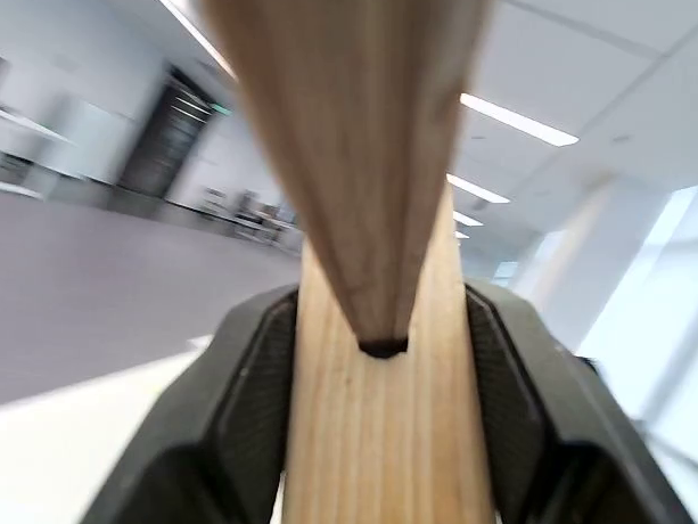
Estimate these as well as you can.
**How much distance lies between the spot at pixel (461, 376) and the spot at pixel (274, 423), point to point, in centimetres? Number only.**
4.1

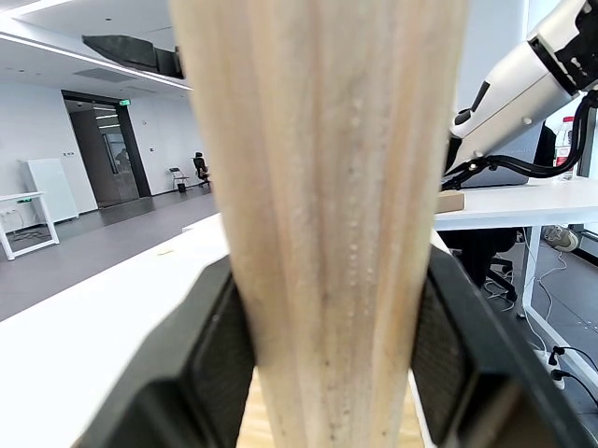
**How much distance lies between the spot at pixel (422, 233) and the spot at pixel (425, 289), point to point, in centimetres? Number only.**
1.4

